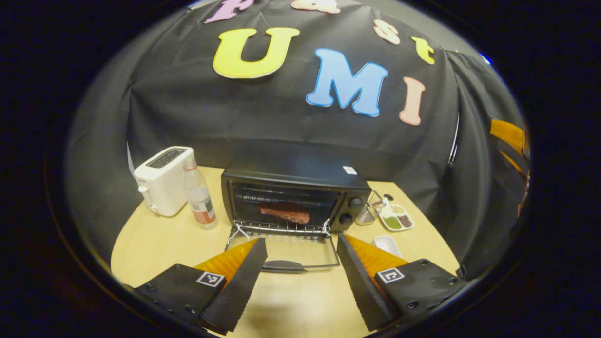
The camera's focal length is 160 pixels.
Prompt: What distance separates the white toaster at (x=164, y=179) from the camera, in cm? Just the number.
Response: 31.9

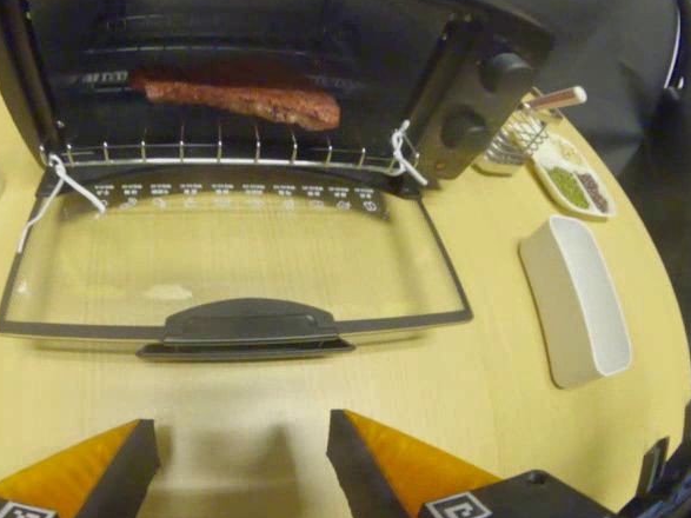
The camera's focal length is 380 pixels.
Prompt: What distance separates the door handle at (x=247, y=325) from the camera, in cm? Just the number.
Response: 17.2

